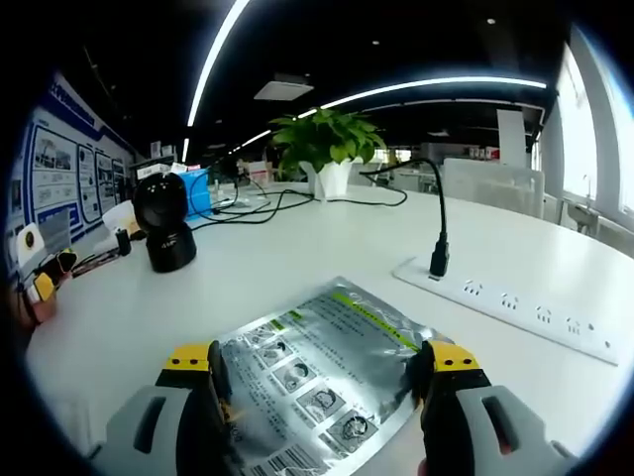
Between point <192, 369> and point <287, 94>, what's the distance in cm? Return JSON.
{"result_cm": 452.6}
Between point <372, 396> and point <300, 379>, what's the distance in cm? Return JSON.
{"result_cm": 4.0}
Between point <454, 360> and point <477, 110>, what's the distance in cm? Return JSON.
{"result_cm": 560.5}
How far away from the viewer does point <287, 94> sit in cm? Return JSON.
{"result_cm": 333.3}
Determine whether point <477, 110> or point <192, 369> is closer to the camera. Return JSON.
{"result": "point <192, 369>"}
